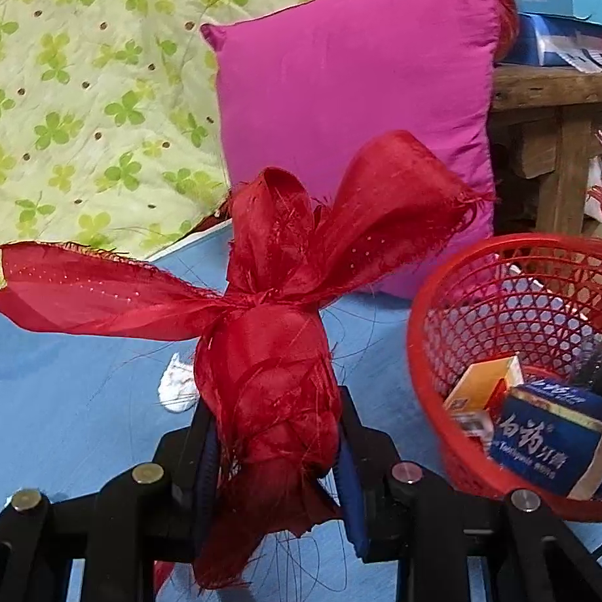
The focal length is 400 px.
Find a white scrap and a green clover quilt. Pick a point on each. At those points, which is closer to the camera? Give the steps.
White scrap: pixel (178, 386), depth ≈ 41.4 cm
Green clover quilt: pixel (73, 42), depth ≈ 78.5 cm
Comparison: 41.4 < 78.5
Closer to the camera: white scrap
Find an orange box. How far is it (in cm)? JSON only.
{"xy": [486, 380], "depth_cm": 27.6}
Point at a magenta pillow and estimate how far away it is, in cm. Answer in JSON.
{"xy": [355, 108], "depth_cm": 34.9}
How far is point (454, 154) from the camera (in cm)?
31.9
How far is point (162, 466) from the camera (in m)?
0.08
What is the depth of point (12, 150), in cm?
83.0
